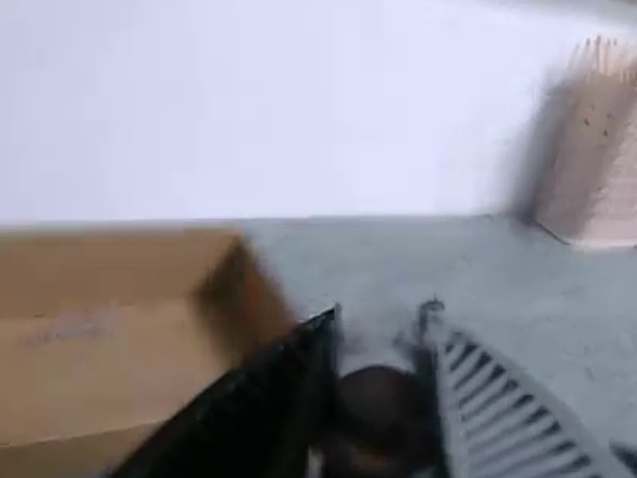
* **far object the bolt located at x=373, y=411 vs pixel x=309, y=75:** pixel x=309, y=75
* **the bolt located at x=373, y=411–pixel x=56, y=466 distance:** 0.215 m
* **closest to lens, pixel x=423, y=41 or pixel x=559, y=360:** pixel x=559, y=360
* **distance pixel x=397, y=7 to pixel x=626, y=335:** 0.320 m
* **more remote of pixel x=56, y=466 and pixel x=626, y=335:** pixel x=626, y=335
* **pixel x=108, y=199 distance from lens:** 0.519 m
